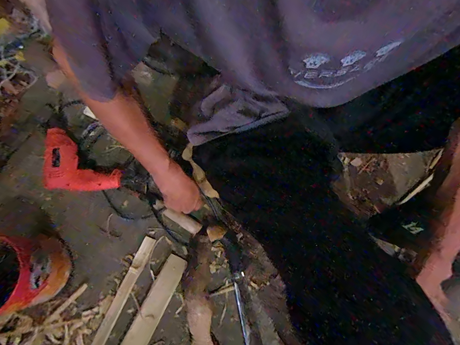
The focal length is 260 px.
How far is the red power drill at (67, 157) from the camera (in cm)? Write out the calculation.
Endpoints: (43, 172), (121, 172)
True size ≈ 18.7 cm
Size in the image = 121 - 43 = 78 px
Depth = focal length * true size / size in the image = 260 * 18.7 / 78 = 62.3 cm
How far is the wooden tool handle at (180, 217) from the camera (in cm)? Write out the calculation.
Endpoints: (155, 202), (199, 231)
True size ≈ 12.8 cm
Size in the image = sqrt((199 - 155)^2 + (231 - 202)^2) = 53 px
Depth = focal length * true size / size in the image = 260 * 12.8 / 53 = 62.8 cm
